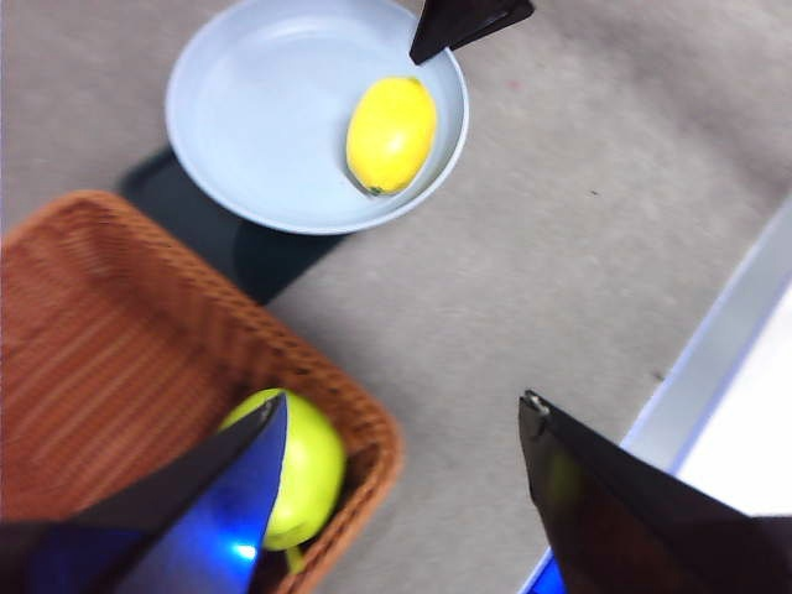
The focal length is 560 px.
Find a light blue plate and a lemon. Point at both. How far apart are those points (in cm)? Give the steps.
Light blue plate: pixel (267, 83), depth ~ 49.9 cm
Lemon: pixel (394, 118), depth ~ 42.9 cm
Gap in the image plane ~ 12.4 cm
Depth gap = 49.9 - 42.9 = 7.0 cm
Total distance = sqrt(gap in the image plane**2 + depth gap**2) = sqrt(12.4**2 + 7.0**2) = 14.2 cm
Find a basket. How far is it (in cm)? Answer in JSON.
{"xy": [133, 347], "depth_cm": 39.5}
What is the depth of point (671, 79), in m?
0.54
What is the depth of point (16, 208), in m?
0.45
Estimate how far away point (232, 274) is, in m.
0.43
